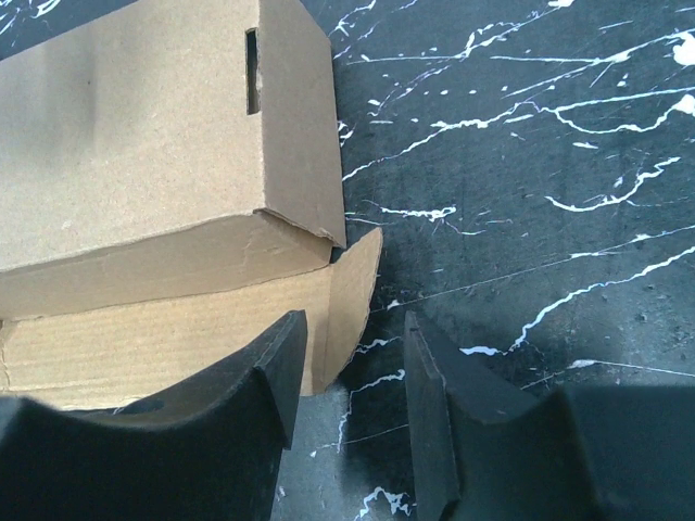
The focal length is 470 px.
camera to the spot at x=610, y=418 longer than camera to the spot at x=432, y=199? (Y/N)
N
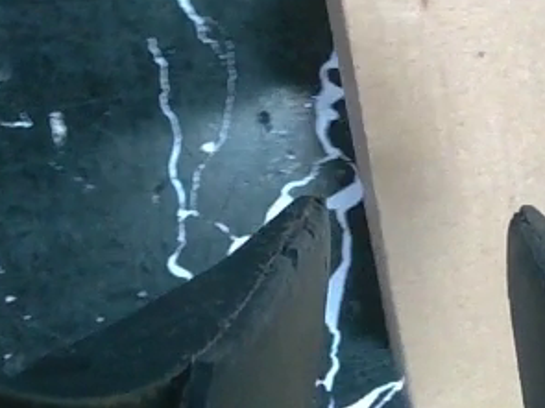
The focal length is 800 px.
camera to the spot at x=516, y=10 longer than camera to the spot at x=89, y=183? (Y/N)
N
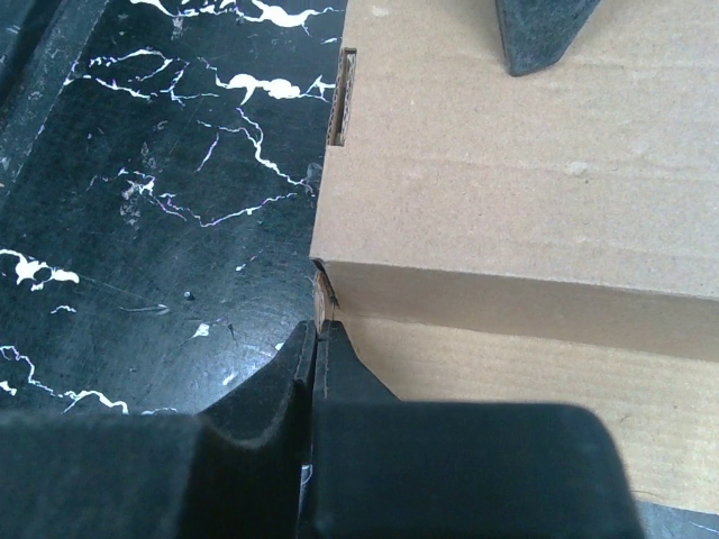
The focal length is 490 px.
camera to the spot at x=621, y=139 longer than camera to the spot at x=149, y=248? (Y/N)
N
